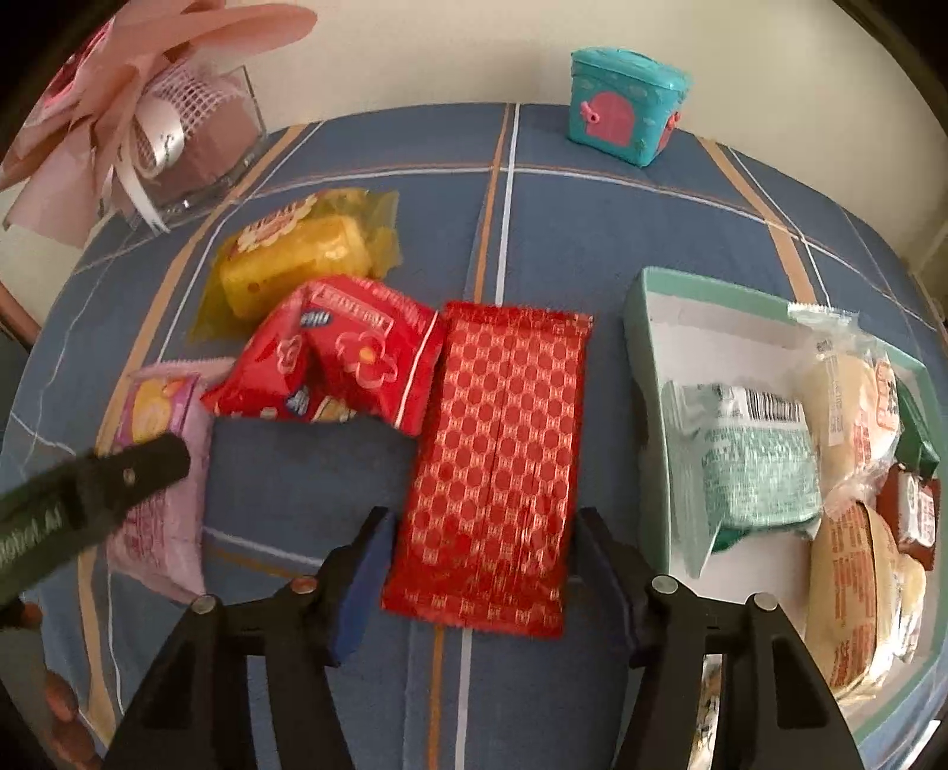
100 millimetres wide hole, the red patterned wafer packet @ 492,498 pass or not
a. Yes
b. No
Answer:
a. Yes
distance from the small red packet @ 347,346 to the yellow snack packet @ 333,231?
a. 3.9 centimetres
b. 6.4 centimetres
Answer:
b. 6.4 centimetres
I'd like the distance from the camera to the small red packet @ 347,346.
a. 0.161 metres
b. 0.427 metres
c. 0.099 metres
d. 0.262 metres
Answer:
c. 0.099 metres
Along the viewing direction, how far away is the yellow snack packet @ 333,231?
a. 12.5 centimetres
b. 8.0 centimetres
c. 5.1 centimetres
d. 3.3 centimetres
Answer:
a. 12.5 centimetres
